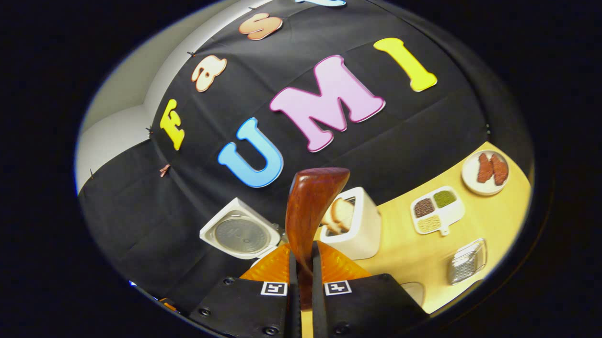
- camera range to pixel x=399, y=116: 446 mm.
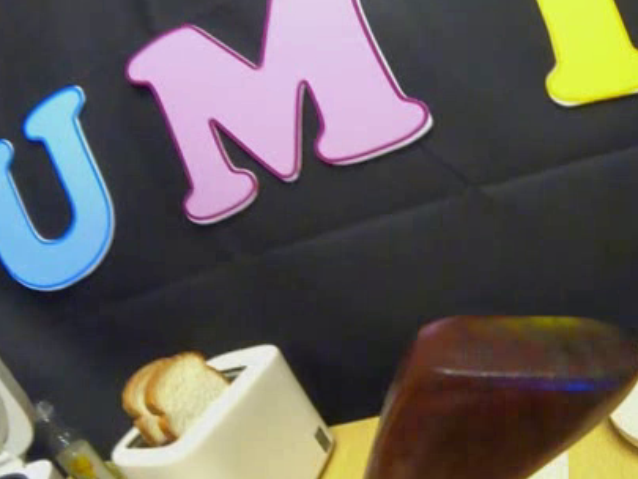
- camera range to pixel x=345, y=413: 713 mm.
